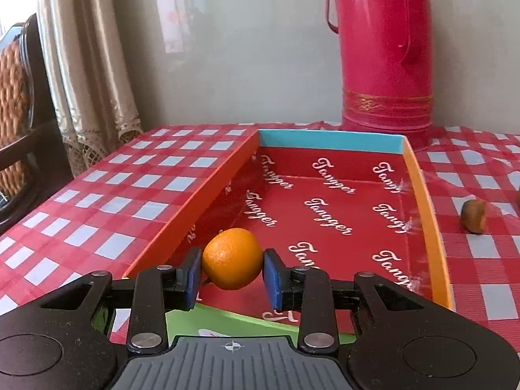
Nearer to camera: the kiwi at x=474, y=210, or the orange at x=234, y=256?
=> the orange
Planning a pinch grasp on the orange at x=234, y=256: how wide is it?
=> 3.0 centimeters
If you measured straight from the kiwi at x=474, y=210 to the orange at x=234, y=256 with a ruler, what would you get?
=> 21.7 centimeters
